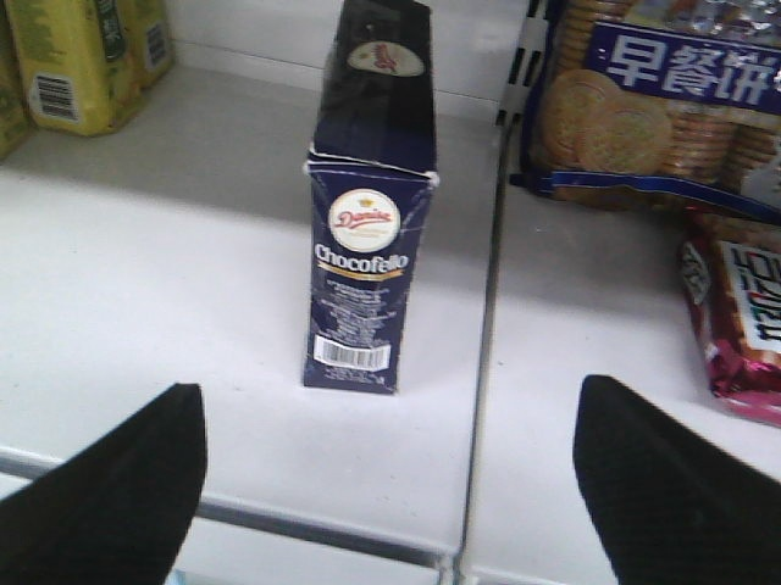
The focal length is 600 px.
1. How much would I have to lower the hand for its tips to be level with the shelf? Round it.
12 cm
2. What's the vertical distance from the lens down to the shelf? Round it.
22 cm
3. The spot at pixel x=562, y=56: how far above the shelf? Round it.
9 cm
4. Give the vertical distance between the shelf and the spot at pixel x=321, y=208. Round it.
10 cm
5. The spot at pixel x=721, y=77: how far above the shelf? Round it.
9 cm
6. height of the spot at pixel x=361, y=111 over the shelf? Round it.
12 cm
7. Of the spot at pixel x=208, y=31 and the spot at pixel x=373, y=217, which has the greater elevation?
the spot at pixel x=373, y=217
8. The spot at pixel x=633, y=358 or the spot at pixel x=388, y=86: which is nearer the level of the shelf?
the spot at pixel x=633, y=358
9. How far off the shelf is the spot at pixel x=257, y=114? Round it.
0 cm
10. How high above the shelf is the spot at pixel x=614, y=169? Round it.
4 cm
